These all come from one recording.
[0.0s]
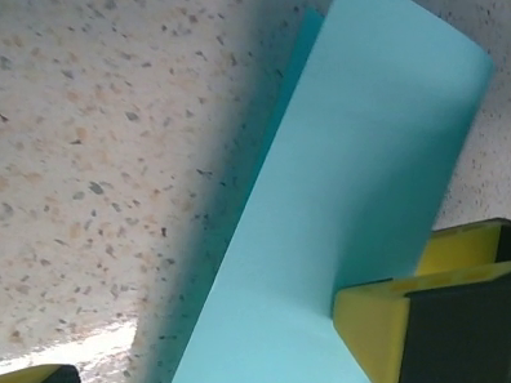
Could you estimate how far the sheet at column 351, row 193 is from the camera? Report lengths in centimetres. approximately 18.0 cm
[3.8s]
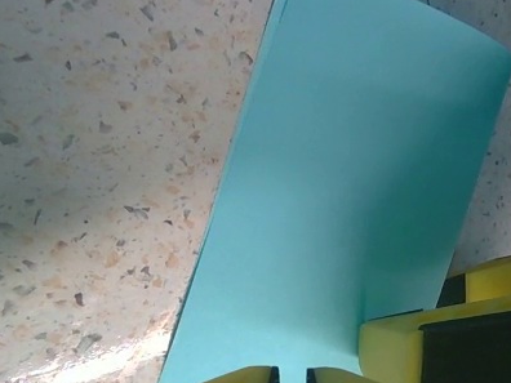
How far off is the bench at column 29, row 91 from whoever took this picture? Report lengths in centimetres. approximately 11.4 cm
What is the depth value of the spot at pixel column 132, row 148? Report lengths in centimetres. approximately 12.8 cm
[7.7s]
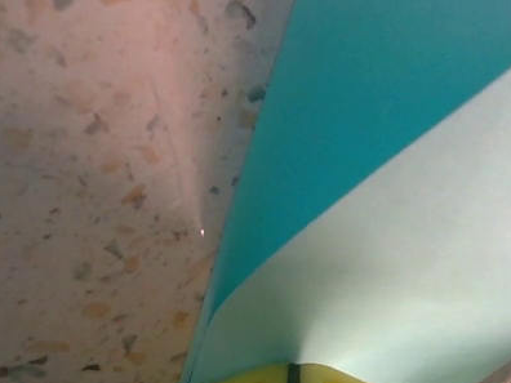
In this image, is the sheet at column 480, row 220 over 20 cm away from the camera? no
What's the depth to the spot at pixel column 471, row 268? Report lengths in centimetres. approximately 12.0 cm
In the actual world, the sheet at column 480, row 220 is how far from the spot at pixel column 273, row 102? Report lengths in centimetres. approximately 6.7 cm
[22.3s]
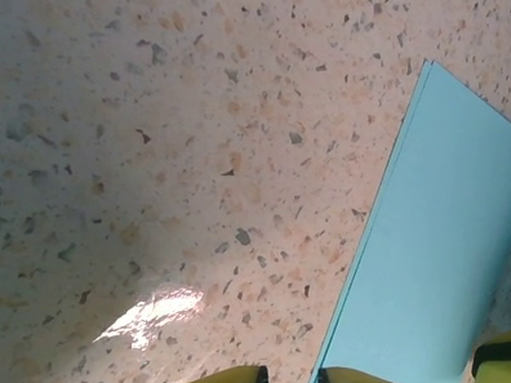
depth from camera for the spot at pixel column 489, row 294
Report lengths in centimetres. approximately 20.9 cm
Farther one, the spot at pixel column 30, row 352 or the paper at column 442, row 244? the paper at column 442, row 244
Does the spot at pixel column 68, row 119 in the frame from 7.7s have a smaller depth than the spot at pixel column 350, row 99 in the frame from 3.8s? yes
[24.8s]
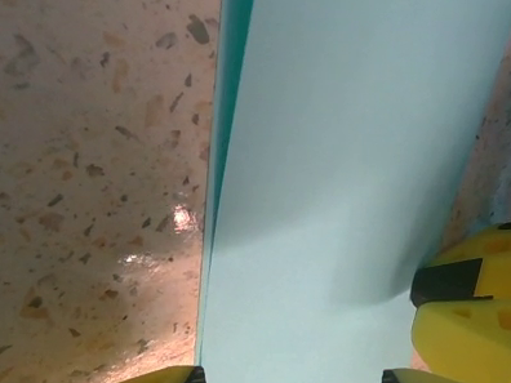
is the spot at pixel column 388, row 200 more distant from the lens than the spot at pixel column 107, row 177 yes
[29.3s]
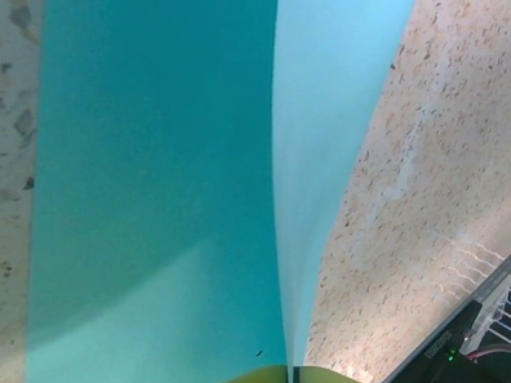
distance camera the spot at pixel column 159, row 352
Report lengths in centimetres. approximately 12.1 cm
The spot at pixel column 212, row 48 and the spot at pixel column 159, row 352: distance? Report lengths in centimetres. approximately 7.3 cm
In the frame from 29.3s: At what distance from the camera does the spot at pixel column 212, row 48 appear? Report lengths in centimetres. approximately 8.9 cm
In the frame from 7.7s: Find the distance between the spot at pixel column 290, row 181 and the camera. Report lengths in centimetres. approximately 7.7 cm
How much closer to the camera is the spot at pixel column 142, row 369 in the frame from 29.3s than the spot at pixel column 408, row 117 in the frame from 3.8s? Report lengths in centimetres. 3.8 cm
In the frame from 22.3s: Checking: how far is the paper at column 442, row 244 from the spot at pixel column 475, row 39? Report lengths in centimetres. approximately 7.0 cm
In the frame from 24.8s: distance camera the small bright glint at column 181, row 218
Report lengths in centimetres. approximately 9.5 cm
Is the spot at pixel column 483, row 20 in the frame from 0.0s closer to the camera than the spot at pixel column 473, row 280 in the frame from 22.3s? no
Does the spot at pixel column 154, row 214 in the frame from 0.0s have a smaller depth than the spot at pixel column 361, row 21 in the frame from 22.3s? no
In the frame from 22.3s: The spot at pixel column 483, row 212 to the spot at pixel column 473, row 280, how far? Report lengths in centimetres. approximately 2.9 cm
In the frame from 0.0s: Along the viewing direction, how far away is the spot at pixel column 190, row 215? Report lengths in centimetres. approximately 18.9 cm
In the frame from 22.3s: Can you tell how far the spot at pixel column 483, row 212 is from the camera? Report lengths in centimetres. approximately 18.8 cm
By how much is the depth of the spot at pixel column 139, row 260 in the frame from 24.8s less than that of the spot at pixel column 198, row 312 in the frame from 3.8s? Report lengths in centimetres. 5.3 cm
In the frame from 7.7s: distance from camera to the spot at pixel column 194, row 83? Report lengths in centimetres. approximately 6.3 cm
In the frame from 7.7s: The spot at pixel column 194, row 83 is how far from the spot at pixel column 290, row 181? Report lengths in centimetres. approximately 2.3 cm
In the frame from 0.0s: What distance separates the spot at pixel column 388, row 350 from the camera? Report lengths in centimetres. approximately 15.3 cm
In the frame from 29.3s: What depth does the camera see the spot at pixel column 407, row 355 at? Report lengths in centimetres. approximately 36.1 cm
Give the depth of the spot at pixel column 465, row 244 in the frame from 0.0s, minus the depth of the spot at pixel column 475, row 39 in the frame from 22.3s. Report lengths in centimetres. 5.8 cm
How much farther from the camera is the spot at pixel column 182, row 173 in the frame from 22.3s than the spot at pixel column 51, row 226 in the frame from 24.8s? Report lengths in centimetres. 2.4 cm
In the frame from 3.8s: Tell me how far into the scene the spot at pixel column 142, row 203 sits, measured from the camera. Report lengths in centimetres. approximately 13.2 cm
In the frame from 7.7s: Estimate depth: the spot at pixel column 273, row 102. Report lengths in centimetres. approximately 7.0 cm
